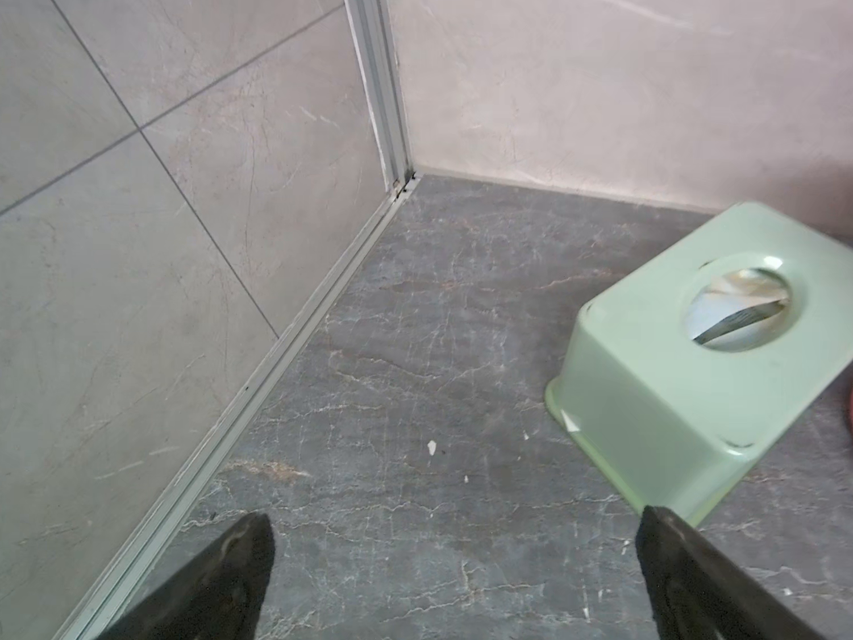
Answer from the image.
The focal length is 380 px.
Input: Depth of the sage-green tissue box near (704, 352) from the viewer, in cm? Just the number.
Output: 20.1
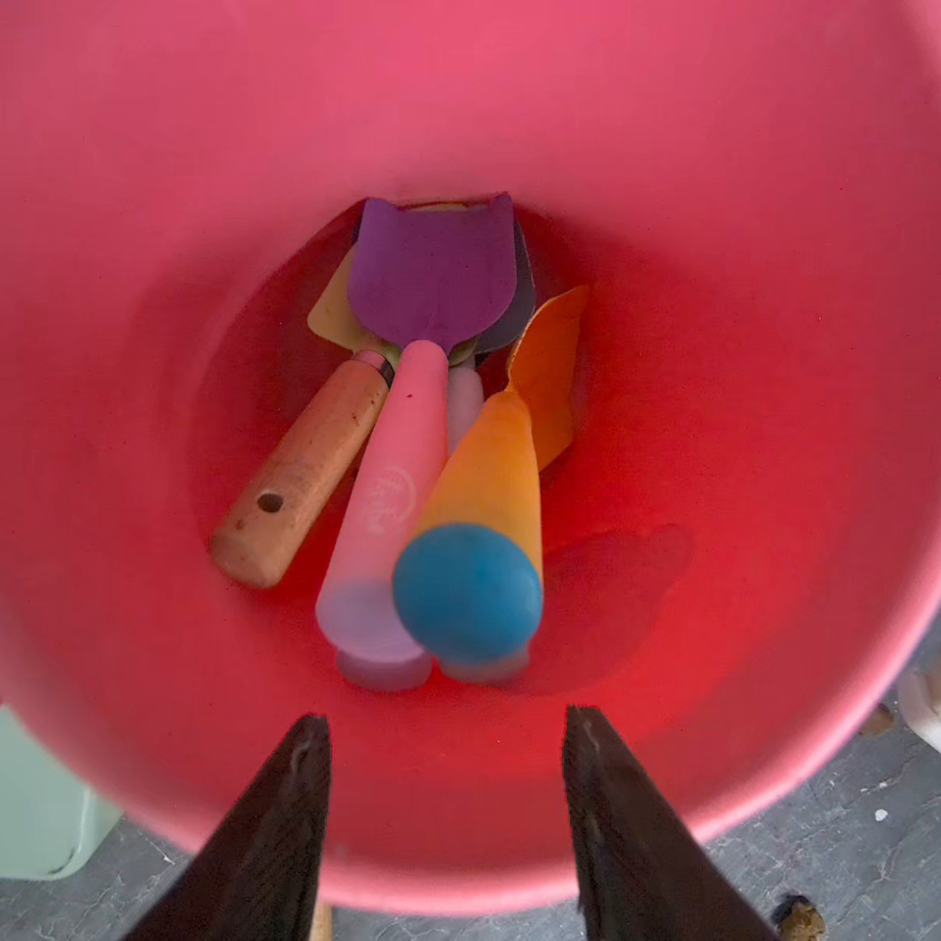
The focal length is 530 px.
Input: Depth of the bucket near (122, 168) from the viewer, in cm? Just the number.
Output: 11.1
